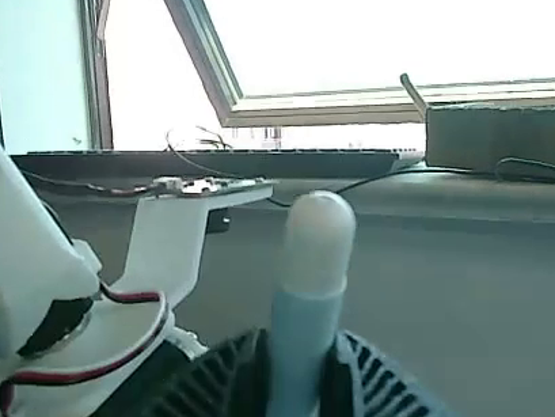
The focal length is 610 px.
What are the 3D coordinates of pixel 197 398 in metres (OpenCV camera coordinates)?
(-0.013, 0.032, 0.104)

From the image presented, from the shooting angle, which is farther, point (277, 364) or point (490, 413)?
point (490, 413)

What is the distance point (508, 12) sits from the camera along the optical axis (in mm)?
640

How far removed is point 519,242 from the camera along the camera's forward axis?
48.2 centimetres

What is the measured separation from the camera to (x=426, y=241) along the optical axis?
1.708 ft

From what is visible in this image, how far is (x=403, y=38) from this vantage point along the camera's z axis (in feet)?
2.306

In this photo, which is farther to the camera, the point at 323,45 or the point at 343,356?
the point at 323,45

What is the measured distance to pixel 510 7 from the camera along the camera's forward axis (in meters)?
0.637

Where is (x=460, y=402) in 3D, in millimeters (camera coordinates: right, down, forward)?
(163, 173, 529)

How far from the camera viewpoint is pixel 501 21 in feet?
2.117

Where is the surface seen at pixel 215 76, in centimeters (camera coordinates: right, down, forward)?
(-8.0, -17.1, 81.2)

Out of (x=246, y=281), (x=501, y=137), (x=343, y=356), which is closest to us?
(x=343, y=356)

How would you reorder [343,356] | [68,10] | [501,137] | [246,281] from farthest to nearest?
[68,10]
[246,281]
[501,137]
[343,356]

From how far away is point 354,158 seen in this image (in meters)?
0.520

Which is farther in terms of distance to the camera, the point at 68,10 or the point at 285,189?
the point at 68,10

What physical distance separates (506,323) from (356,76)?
14.58 inches

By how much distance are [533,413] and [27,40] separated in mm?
715

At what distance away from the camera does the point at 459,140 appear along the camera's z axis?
1.559ft

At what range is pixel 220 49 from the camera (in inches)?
32.23

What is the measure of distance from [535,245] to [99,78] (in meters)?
0.641

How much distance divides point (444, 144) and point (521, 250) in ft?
0.351

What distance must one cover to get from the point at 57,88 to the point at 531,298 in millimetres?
642

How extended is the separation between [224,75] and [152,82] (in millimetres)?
112
